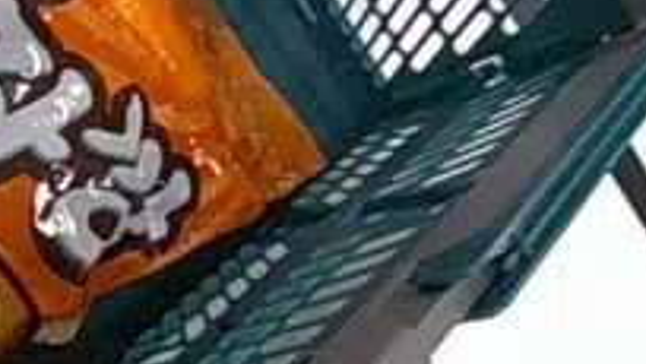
Out of the point at (590, 115) and the point at (460, 36), closest to the camera is the point at (590, 115).
From the camera, the point at (609, 276) is more distant than the point at (609, 33) by 18 centimeters.
Looking at the point at (321, 45) and the point at (429, 128), the camera sits closer to the point at (429, 128).
The direct distance between the point at (609, 276) and the point at (429, 128) works out to 21 centimeters.
The point at (590, 115) and the point at (460, 36) sit about 10 centimeters from each other.
The direct distance between the point at (508, 352) and the point at (609, 33) works out to 19 centimeters.
Judging by eye, the point at (508, 352) is 35 centimeters from the camera.
